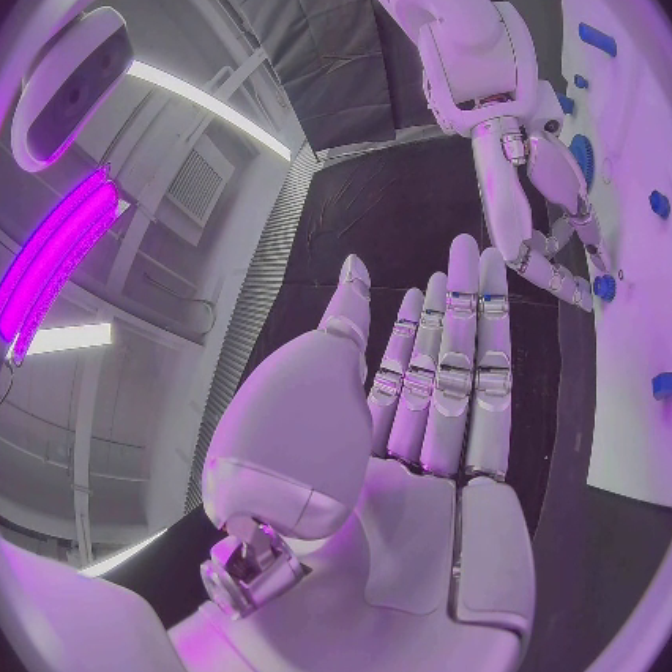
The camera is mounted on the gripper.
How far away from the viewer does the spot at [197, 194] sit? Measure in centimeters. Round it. about 167 cm
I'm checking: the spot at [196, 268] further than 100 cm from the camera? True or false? true
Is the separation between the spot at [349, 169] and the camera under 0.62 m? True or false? false
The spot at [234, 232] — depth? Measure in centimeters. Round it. about 183 cm
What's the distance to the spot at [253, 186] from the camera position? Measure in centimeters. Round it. about 195 cm
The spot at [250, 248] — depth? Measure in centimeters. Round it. about 167 cm
